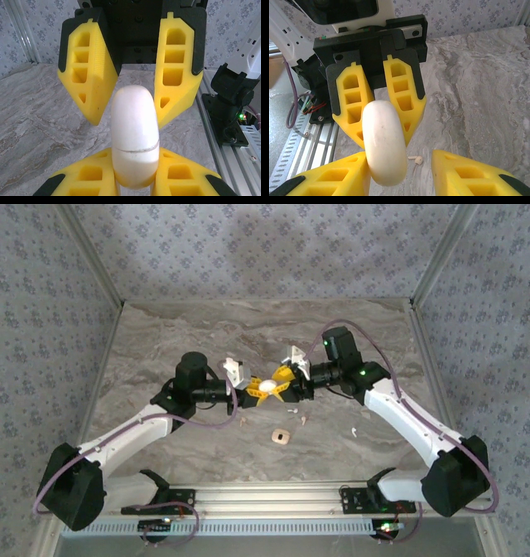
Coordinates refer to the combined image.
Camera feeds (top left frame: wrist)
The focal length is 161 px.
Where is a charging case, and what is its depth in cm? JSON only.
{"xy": [134, 130], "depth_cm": 6.0}
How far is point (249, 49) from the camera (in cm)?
32.2
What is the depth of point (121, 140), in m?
0.061
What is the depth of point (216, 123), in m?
0.423
